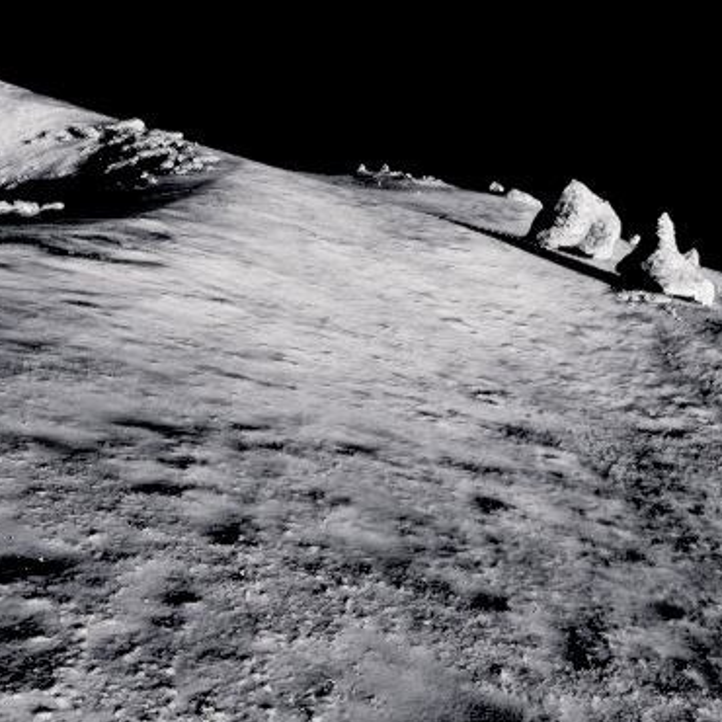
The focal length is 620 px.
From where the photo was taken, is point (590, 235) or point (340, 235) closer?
point (340, 235)

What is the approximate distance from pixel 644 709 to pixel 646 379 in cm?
3012

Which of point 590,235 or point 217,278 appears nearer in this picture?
point 217,278

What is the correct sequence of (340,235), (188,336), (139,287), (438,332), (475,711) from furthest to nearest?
1. (340,235)
2. (438,332)
3. (139,287)
4. (188,336)
5. (475,711)

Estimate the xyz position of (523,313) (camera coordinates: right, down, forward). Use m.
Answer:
(9.60, -2.71, 39.07)

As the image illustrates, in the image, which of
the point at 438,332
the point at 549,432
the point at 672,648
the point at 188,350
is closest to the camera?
the point at 672,648

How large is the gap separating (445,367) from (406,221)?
3048cm

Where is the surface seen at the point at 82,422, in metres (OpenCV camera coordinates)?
(-3.69, 0.82, 7.90)

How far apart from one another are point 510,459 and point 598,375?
61.8 feet

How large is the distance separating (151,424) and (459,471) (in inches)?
260

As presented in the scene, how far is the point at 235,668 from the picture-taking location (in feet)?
14.9

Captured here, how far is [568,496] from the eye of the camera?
14369 mm

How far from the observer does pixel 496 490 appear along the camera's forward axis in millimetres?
12559

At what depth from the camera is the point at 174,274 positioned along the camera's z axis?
19.6 m

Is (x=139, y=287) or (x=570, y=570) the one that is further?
(x=139, y=287)

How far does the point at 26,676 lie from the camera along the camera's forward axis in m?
3.69

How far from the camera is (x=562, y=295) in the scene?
1785 inches

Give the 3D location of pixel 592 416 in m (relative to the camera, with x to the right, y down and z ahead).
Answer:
(9.04, 2.31, 25.69)

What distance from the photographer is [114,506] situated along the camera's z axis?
6.16 m

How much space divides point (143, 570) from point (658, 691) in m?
5.71

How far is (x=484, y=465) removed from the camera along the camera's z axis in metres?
14.1

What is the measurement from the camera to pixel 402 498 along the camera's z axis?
982 centimetres

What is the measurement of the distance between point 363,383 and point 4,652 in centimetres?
1356
